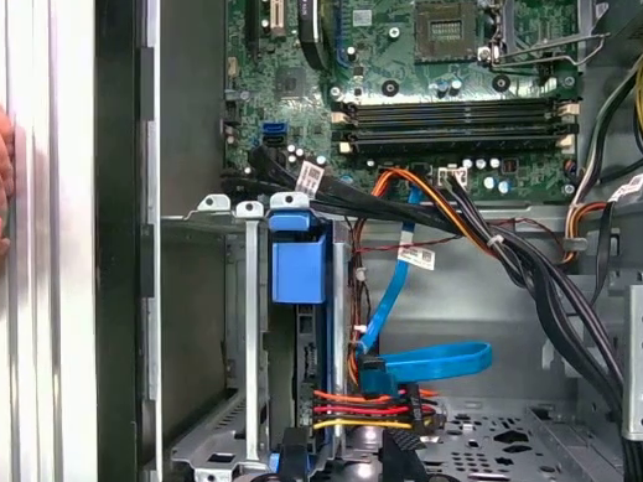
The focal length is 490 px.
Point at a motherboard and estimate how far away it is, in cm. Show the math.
Pixel: (433, 66)
Opposite edges: (227, 73), (581, 81)
Apparent span = sqrt((581 - 227)^2 + (81 - 73)^2) = 354 px
Real span: about 24.6 cm
Depth = focal length * real span / apparent span = 490 * 24.6 / 354 = 34.1 cm
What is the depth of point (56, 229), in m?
0.408
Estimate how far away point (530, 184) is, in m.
0.334
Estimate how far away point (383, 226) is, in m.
0.348
